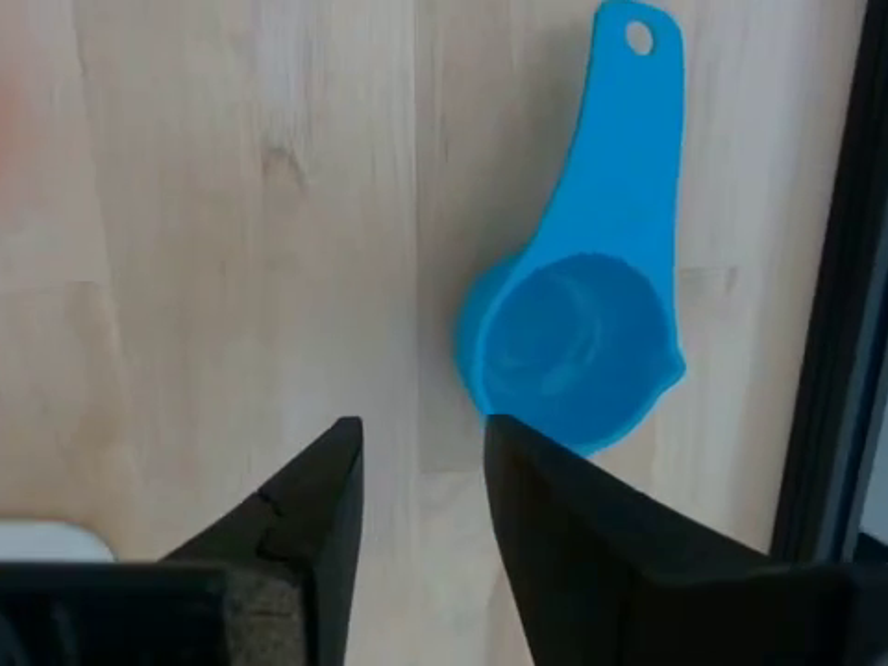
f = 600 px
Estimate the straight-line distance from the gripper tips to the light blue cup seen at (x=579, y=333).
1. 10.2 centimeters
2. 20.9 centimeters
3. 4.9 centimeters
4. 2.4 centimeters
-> 1.
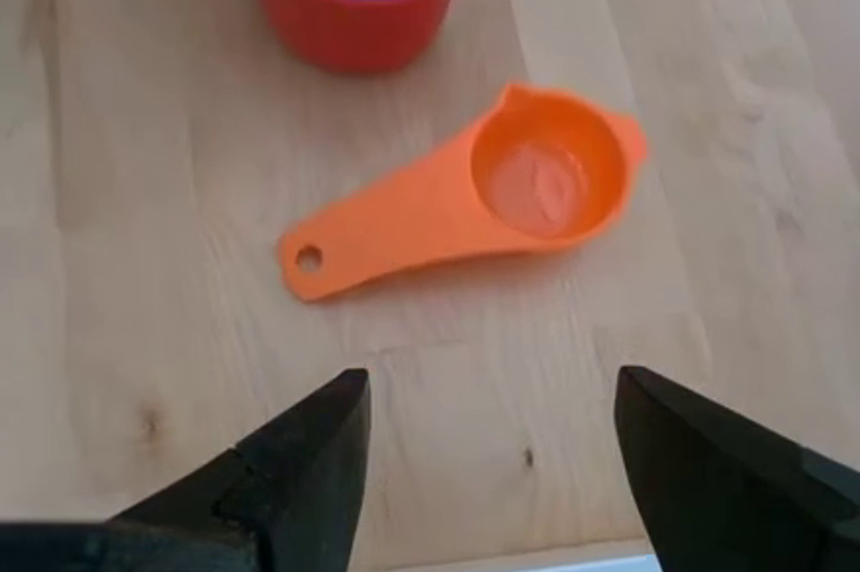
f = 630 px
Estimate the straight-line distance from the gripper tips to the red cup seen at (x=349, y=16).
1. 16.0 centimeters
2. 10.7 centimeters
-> 1.
